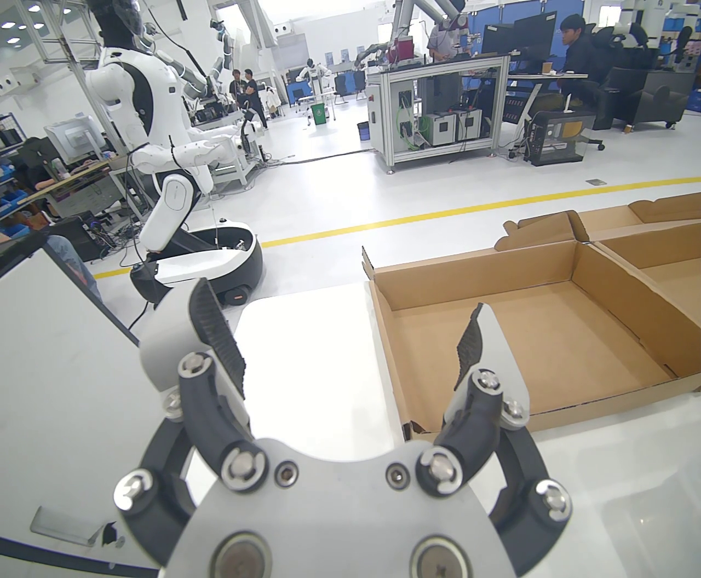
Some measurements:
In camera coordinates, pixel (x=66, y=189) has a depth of 258 centimetres.
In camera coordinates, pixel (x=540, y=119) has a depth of 228 centimetres.
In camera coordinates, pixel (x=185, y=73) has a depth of 263 centimetres.
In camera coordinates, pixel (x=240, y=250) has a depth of 149 centimetres.
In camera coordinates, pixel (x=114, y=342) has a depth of 48 centimetres.
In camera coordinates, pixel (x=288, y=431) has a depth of 31 centimetres.
